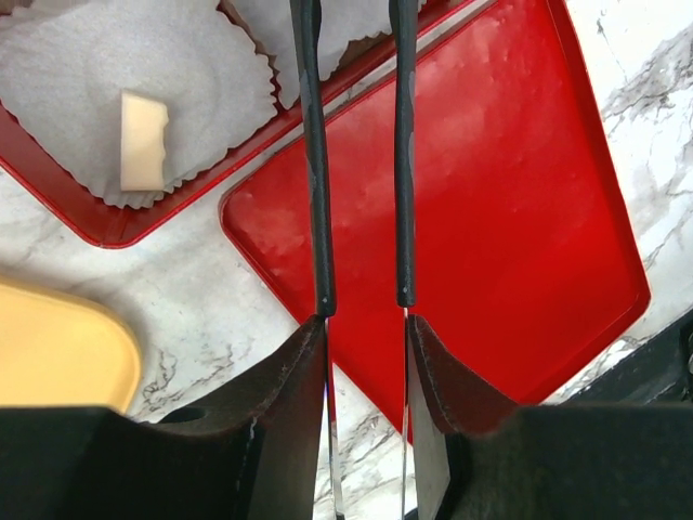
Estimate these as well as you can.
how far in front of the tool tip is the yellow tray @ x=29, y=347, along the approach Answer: approx. 0.024 metres
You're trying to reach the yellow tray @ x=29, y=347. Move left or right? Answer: left
